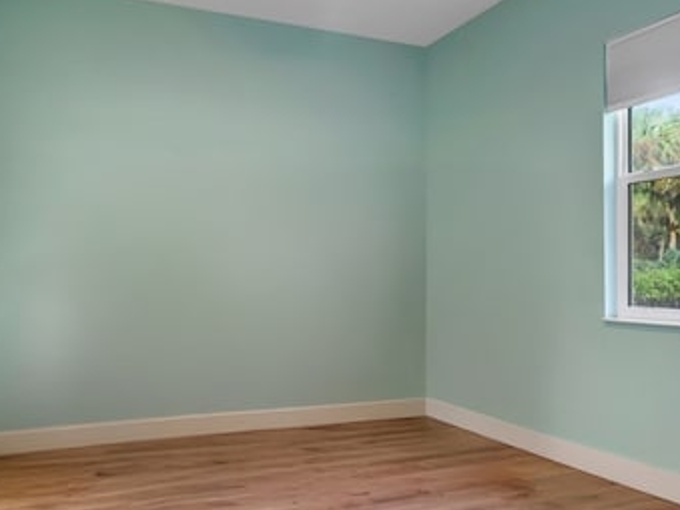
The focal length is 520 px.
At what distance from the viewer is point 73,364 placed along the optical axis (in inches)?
121

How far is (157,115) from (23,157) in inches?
34.5

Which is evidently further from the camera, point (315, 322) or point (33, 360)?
point (315, 322)

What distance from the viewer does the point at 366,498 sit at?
2.47 m

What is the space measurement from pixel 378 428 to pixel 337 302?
0.97 metres

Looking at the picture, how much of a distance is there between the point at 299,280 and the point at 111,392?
4.99ft

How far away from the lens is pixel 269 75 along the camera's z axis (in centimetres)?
383

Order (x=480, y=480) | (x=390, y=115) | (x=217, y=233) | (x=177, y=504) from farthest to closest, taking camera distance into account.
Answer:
(x=390, y=115), (x=217, y=233), (x=480, y=480), (x=177, y=504)

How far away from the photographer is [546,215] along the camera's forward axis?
339cm

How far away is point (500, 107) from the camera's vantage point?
376 centimetres

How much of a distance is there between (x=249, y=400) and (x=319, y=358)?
0.61 m

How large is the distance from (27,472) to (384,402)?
99.3 inches

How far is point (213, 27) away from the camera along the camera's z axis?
12.0ft

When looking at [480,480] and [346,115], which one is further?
[346,115]

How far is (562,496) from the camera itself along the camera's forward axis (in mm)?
2601

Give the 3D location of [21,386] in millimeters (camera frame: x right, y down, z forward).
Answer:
(-1961, 804, 2919)

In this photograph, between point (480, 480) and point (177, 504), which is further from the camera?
point (480, 480)

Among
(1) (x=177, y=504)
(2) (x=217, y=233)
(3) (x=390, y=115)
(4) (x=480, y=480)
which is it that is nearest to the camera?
(1) (x=177, y=504)

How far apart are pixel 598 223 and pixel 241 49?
2531 mm

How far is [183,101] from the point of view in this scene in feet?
11.6

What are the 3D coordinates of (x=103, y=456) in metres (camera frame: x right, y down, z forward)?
(-1.43, 1.21, 2.87)

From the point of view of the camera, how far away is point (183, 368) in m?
3.40

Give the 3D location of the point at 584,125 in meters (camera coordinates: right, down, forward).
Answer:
(1.33, -0.69, 3.21)
